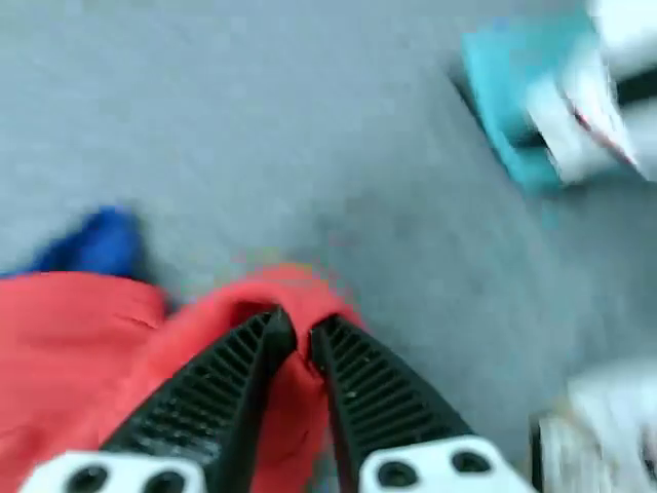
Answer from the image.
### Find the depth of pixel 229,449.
8.2 centimetres

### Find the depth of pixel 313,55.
42.1 centimetres

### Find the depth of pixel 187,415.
8.9 centimetres

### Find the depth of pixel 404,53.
41.9 centimetres

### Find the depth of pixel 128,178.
38.0 centimetres

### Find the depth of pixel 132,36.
43.3 centimetres

